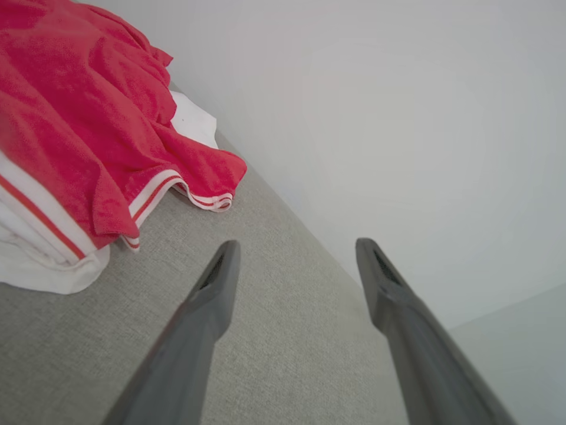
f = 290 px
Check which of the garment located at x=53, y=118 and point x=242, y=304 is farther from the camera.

Point x=242, y=304.

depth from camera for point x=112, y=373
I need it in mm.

About 166 mm.

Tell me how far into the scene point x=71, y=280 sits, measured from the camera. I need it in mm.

About 174 mm.

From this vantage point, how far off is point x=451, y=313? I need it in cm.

About 72.7 cm.

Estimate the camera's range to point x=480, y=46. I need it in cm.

About 42.0 cm.

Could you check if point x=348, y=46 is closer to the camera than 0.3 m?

No.

